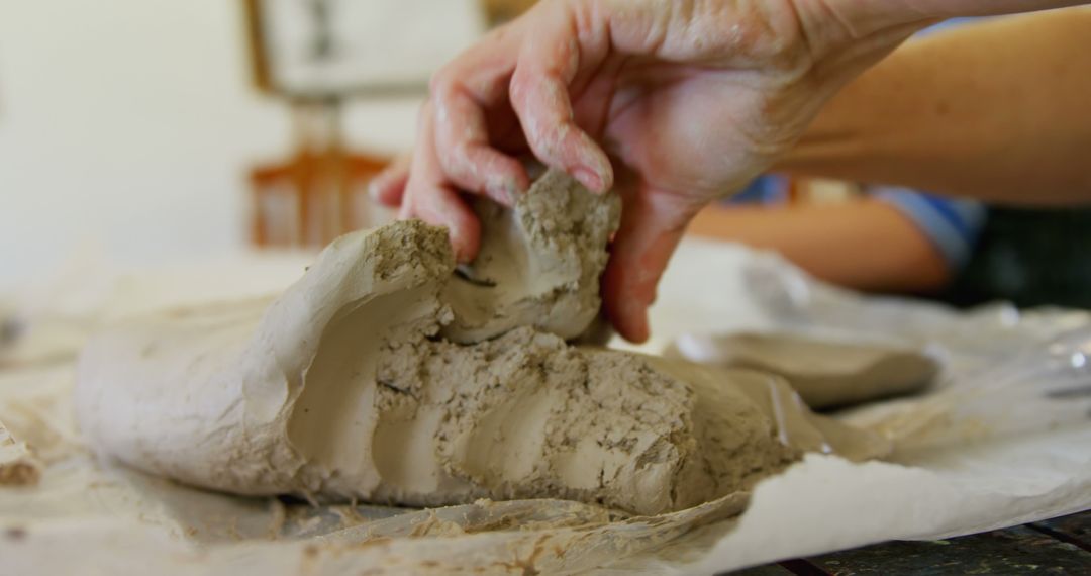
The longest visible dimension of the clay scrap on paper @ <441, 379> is 297 mm.
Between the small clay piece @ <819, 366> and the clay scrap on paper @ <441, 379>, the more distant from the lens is the small clay piece.
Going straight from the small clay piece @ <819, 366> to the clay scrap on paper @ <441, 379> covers 238 mm.
